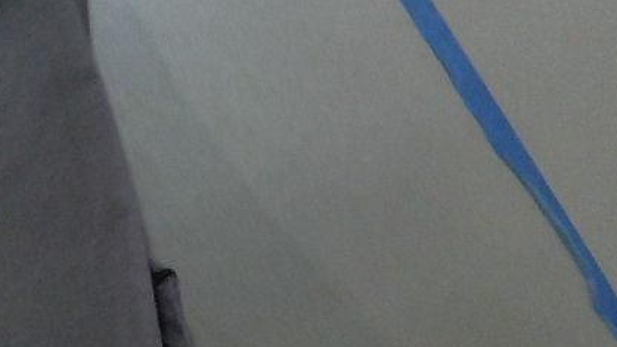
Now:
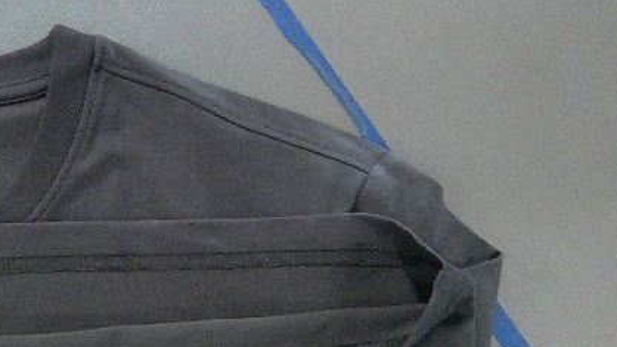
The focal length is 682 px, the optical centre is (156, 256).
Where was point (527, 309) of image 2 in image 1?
out of view
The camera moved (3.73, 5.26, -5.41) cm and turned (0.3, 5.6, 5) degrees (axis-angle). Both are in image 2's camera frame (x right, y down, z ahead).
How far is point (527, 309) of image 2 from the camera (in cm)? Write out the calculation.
Same point in image 1: out of view, so can't triangulate
Estimated depth: about 29.1 cm
